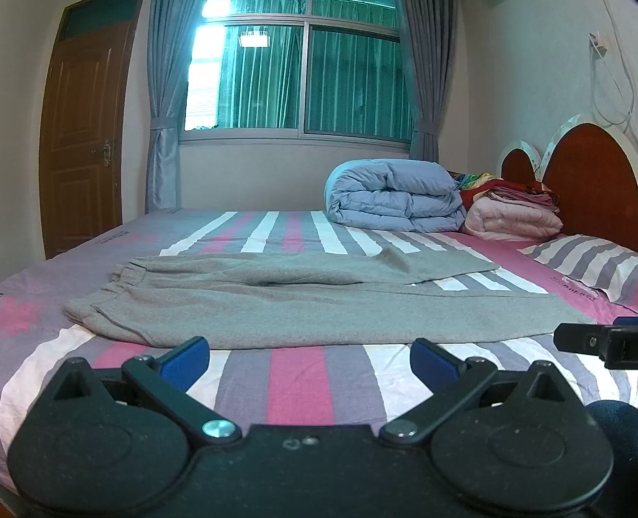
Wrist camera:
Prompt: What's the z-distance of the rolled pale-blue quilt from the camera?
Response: 43.9 in.

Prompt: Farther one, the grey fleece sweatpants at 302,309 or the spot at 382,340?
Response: The grey fleece sweatpants at 302,309.

